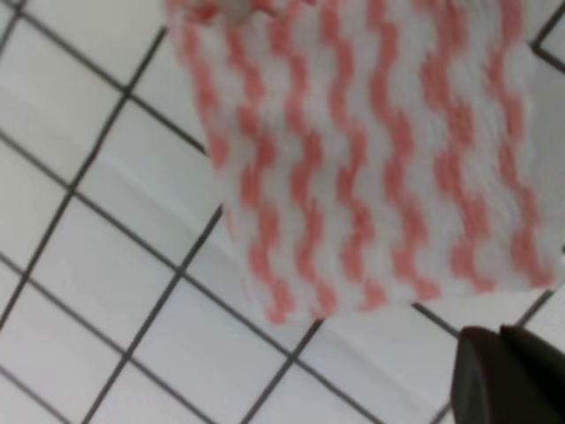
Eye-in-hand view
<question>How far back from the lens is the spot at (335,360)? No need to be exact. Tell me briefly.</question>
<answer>From where the picture was taken, the spot at (335,360) is about 8 in away.</answer>
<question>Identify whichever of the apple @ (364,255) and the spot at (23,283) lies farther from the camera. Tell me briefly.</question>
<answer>This photo doesn't show any apple.</answer>
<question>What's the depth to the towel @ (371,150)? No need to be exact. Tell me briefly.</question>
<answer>Looking through the camera, the towel @ (371,150) is about 7 in away.</answer>
